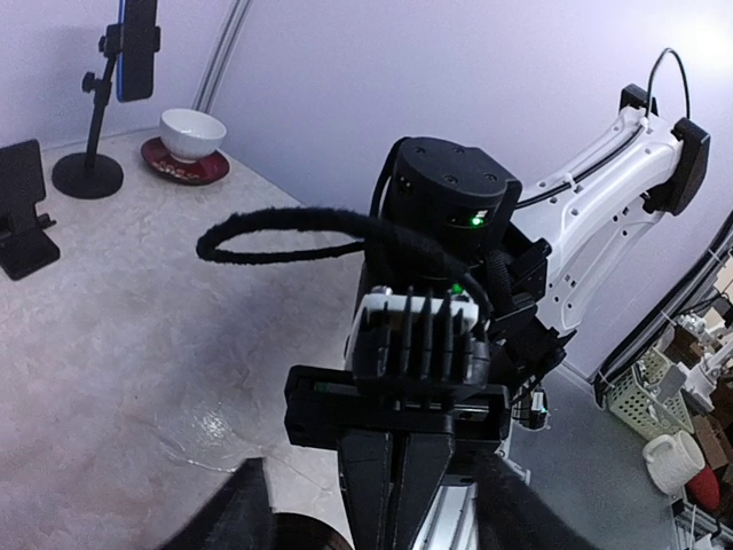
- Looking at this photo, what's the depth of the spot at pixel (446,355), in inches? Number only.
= 3.8
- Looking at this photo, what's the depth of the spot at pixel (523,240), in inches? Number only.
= 10.4
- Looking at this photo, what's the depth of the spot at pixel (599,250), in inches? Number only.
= 15.1
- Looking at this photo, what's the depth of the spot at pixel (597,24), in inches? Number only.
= 19.3
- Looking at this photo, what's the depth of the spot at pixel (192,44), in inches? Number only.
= 25.7
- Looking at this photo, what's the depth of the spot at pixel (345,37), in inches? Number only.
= 25.6
